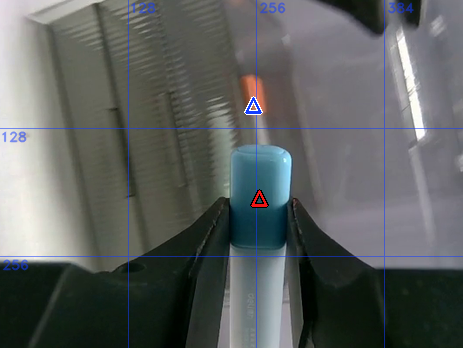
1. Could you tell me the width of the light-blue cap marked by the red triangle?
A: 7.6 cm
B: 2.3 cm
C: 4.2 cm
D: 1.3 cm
B
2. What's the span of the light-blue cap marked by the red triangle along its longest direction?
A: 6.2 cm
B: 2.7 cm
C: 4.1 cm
C
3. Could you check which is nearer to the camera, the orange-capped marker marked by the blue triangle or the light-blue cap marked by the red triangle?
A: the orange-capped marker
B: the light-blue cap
B
